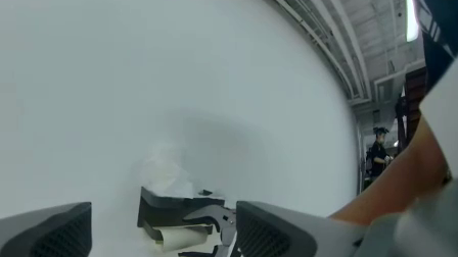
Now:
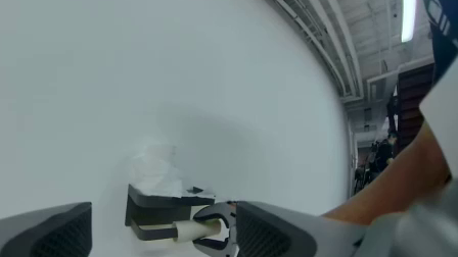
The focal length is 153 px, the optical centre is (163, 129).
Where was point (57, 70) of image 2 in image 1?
[72, 79]
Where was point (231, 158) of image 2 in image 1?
[239, 161]
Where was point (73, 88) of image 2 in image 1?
[88, 95]
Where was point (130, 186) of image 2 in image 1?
[143, 188]
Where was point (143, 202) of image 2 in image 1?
[157, 203]
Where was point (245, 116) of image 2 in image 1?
[252, 120]
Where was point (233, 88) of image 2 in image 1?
[240, 93]
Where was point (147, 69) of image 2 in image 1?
[157, 77]
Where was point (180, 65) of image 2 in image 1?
[188, 72]
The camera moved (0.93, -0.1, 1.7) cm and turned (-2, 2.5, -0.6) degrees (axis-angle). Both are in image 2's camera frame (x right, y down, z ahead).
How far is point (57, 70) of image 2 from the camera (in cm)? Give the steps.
Same point in image 1: (72, 79)
Lens distortion: too large to triangulate
Depth by eye ≈ 28.0 cm
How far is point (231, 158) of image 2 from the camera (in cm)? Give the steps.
Same point in image 1: (239, 161)
Lens distortion: too large to triangulate
Depth by eye ≈ 43.9 cm
